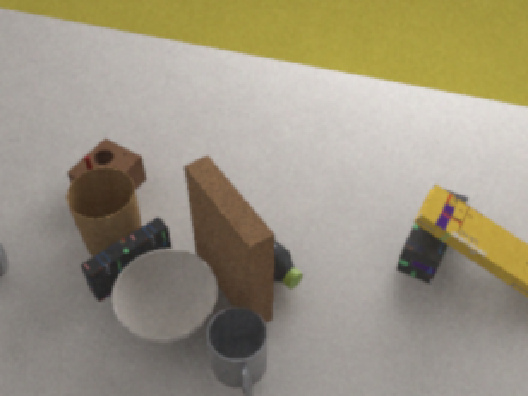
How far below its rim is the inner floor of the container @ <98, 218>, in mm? 119
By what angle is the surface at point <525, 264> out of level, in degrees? 19
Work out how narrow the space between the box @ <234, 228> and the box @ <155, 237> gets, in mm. 37
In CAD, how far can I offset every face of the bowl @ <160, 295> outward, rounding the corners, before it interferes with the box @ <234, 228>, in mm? 9
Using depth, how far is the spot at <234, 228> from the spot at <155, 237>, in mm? 212
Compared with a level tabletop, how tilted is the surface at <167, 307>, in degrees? 0
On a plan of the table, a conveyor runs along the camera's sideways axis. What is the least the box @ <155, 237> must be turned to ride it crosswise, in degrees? 49
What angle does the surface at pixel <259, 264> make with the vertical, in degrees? 0
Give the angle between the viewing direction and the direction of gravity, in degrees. 40
